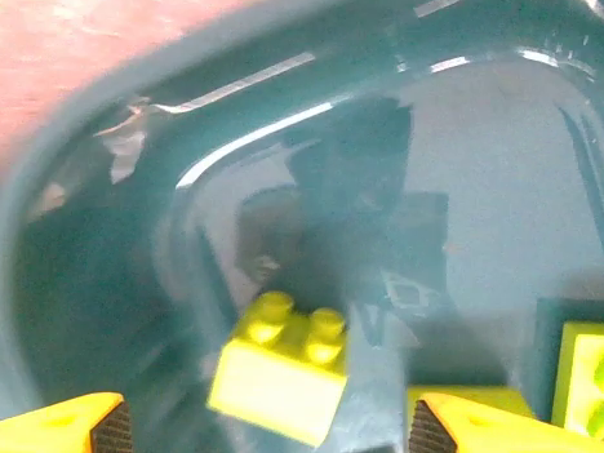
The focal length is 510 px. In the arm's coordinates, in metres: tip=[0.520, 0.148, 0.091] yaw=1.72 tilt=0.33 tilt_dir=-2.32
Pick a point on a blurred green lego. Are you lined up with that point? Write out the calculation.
Blurred green lego: pixel (284, 365)
Where the gripper would land: (307, 317)
Gap right in the image ≈ -0.004 m
Gap up in the image ≈ -0.006 m
Image right, in the arm's axes = (cos(yaw), sin(yaw)) = (cos(1.72), sin(1.72)) = (-0.149, 0.989)
Image up, in the arm's axes = (-sin(yaw), cos(yaw)) = (-0.989, -0.149)
Move = gap right × image right + gap up × image up = -0.004 × (-0.149, 0.989) + (-0.006) × (-0.989, -0.149) = (0.007, -0.003) m
Goal = tip + move = (0.520, 0.148) + (0.007, -0.003) = (0.527, 0.145) m
Length of the move = √(0.007² + (-0.003)²) = 0.008 m
Lined up (within 0.02 m)? 0.008 < 0.02, so yes
